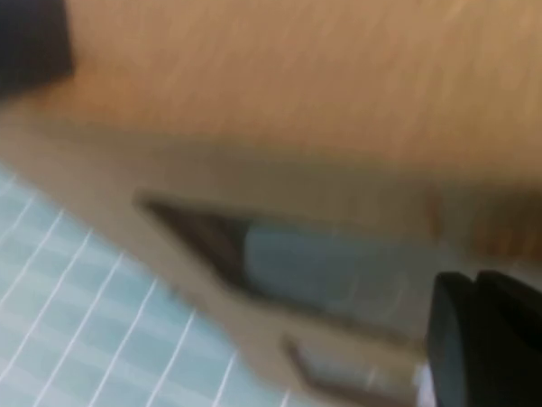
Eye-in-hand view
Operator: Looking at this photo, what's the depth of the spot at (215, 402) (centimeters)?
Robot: Approximately 38.1cm
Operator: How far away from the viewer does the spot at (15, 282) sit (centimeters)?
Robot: Approximately 51.3cm
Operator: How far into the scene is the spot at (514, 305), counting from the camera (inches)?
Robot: Approximately 3.6in
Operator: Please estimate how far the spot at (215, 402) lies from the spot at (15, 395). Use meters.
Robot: Approximately 0.182m
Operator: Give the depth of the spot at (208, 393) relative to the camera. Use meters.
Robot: Approximately 0.386m
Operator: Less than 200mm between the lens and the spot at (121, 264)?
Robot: No
